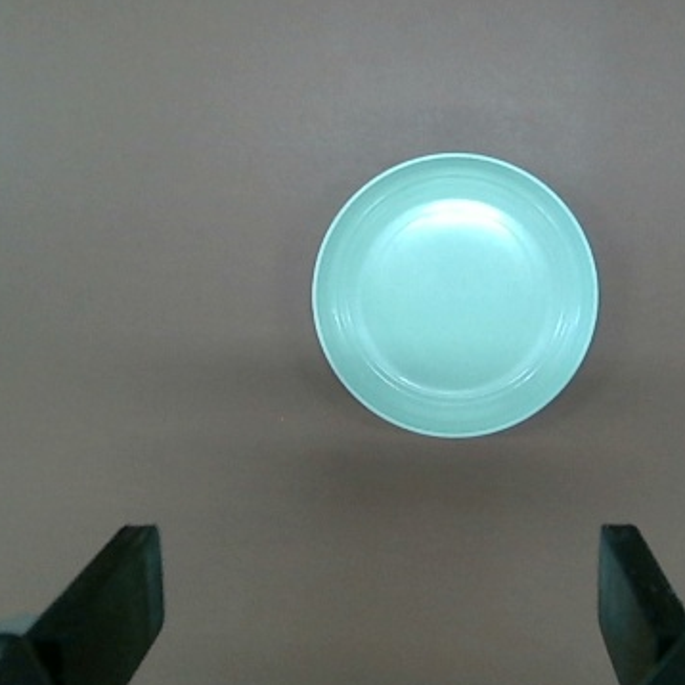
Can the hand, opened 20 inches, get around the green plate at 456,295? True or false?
true
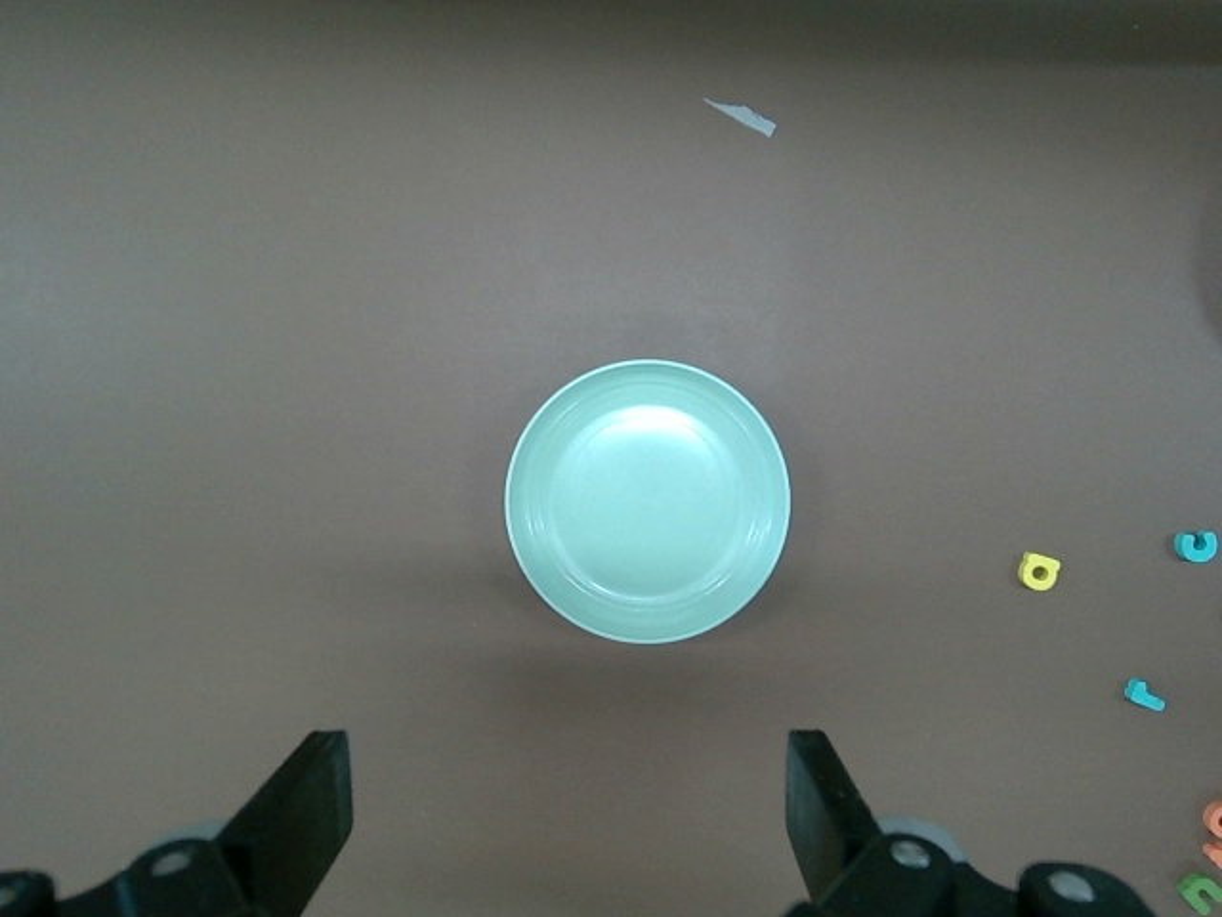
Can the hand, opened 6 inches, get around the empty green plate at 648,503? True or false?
false
